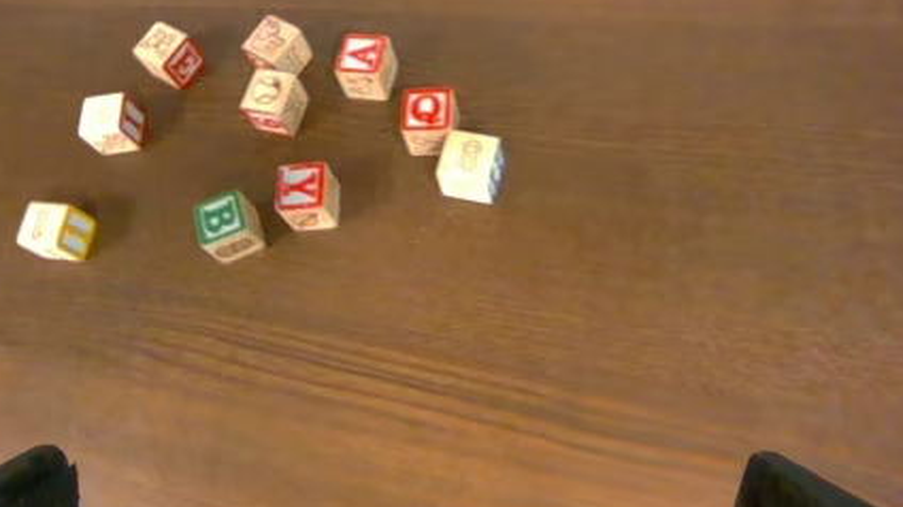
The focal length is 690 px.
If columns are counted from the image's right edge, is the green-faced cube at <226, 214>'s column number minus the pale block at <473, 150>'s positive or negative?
positive
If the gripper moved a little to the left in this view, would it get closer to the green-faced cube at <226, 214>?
yes
